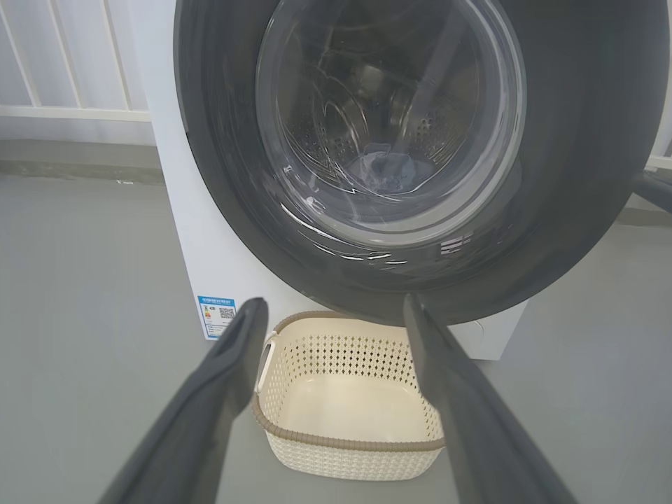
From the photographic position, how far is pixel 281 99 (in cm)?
42.6

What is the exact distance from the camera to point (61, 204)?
107.3 centimetres

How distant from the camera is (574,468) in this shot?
483 mm

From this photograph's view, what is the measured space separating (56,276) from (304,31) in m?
0.796

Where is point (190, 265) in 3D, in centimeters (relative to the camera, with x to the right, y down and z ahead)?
(-22.7, 2.2, 53.9)

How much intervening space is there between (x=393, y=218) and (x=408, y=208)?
0.083 feet

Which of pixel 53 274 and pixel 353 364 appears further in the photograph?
pixel 53 274

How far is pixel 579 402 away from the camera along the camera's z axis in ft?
1.884

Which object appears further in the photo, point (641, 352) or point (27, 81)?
point (27, 81)

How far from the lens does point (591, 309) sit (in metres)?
0.788

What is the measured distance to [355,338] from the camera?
57.3cm

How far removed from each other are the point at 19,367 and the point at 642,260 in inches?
60.88

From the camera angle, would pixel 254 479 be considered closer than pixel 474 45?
No

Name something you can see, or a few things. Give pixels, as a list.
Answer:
- shared washing machine door (598,140)

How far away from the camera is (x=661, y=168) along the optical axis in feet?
3.936

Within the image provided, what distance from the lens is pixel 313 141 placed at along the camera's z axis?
0.474 metres

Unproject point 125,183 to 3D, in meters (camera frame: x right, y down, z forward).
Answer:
(-0.739, -0.239, 1.208)

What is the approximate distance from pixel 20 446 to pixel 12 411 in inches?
2.81
